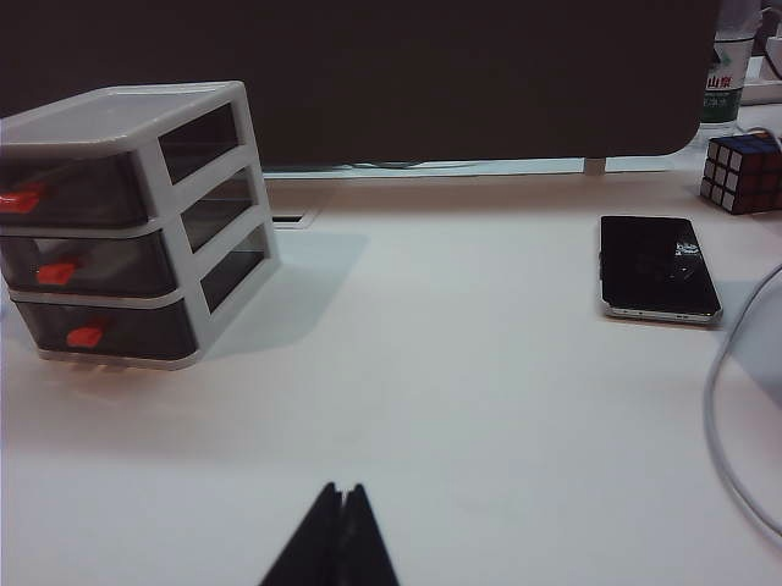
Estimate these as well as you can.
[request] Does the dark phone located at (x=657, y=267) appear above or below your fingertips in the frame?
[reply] In the frame, the dark phone located at (x=657, y=267) is above the fingertips.
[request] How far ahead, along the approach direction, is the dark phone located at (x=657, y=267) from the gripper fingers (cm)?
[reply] 31.2 centimetres.
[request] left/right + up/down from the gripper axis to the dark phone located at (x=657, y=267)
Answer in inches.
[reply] Move the gripper 7.9 inches right and 4.9 inches down.
